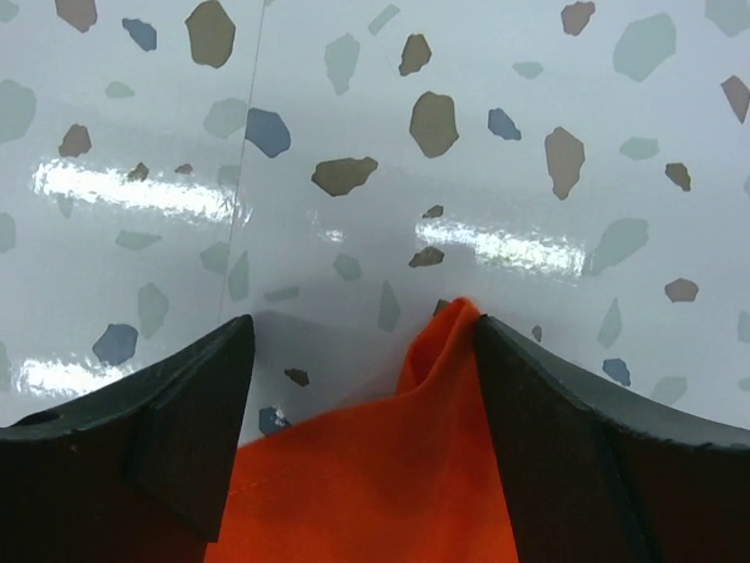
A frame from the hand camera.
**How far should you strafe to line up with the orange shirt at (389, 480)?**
8 mm right to line up with the orange shirt.

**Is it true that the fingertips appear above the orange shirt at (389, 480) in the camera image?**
Yes.

